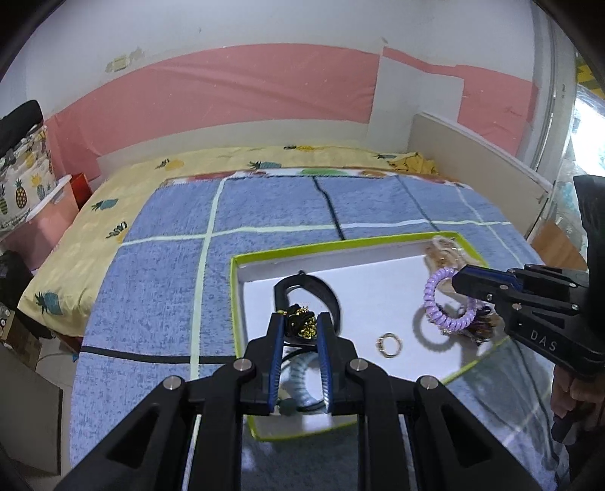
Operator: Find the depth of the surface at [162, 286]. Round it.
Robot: About 21 centimeters.
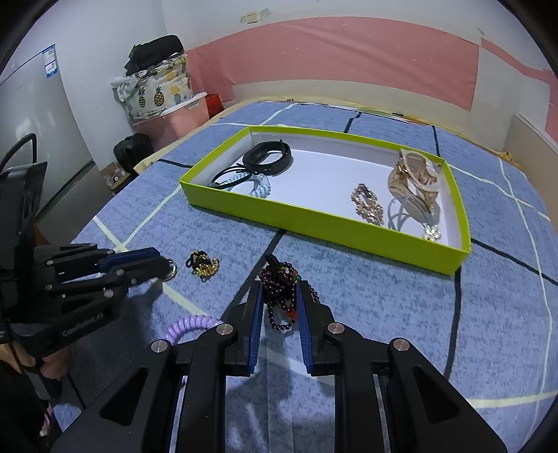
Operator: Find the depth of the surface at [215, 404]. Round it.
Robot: About 4 centimeters.
